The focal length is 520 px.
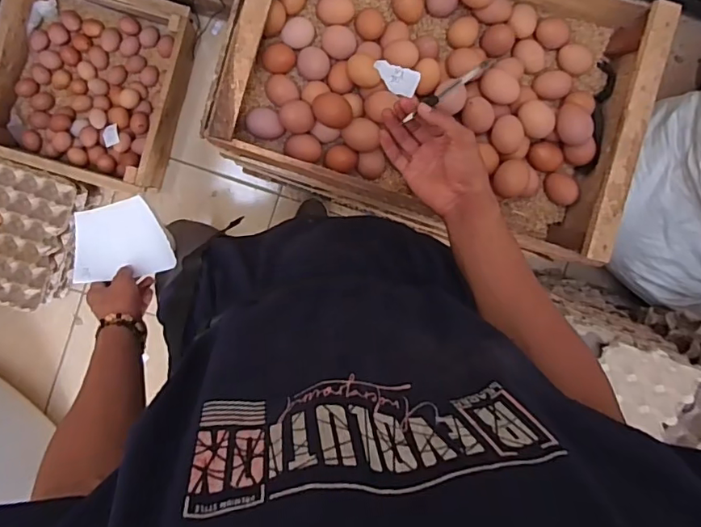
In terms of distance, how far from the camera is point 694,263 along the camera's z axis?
1.22 meters

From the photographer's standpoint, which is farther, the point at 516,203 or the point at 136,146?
the point at 136,146

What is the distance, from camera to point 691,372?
971 millimetres

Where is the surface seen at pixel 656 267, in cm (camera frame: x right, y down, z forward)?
(68.5, 0.2, 124.8)

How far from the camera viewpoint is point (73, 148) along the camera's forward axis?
116.0cm

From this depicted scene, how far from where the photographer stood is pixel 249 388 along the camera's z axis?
1.004ft

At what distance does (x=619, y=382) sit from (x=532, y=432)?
0.84m

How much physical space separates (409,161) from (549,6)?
1.109 ft

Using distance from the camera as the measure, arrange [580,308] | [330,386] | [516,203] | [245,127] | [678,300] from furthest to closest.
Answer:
1. [678,300]
2. [580,308]
3. [516,203]
4. [245,127]
5. [330,386]

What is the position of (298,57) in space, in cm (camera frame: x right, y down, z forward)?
(-7.1, -27.7, 67.0)

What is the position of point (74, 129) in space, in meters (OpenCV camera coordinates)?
(-0.660, -0.320, 1.162)

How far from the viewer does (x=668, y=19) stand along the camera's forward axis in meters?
0.63

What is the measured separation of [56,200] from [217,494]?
42.29 inches

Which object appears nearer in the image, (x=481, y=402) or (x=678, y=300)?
(x=481, y=402)

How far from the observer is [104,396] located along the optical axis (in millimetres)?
464

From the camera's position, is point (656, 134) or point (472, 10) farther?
point (656, 134)

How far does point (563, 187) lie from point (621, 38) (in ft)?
0.71

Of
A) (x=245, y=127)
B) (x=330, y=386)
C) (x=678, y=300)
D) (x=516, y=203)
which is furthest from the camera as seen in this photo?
(x=678, y=300)

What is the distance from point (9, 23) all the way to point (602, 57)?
1.18 meters

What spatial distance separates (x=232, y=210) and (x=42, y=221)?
45.0cm

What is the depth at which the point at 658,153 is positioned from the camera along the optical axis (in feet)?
3.80

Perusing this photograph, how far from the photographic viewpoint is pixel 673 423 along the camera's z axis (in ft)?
3.33

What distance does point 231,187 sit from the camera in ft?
4.37
